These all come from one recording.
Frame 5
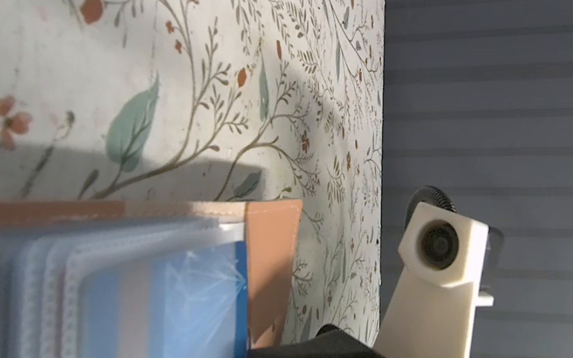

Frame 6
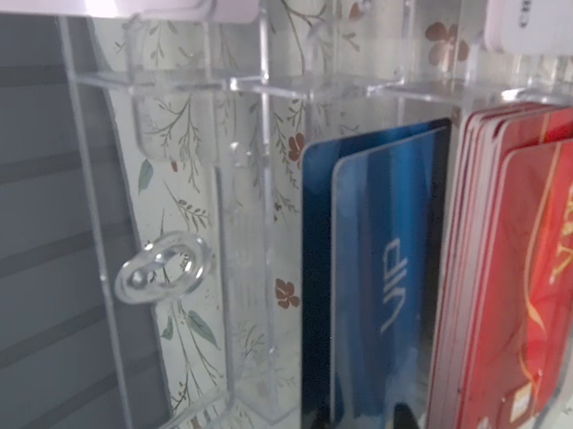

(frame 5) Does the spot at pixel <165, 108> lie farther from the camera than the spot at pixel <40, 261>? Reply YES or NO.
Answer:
YES
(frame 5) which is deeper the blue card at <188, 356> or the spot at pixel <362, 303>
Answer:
The spot at pixel <362, 303>
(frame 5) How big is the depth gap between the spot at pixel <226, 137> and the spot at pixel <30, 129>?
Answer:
82 millimeters
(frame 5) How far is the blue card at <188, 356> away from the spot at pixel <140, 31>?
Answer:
90 millimeters
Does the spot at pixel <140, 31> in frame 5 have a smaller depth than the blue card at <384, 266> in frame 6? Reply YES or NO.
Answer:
NO
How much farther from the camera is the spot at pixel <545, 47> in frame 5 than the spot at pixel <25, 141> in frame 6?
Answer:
278 millimeters
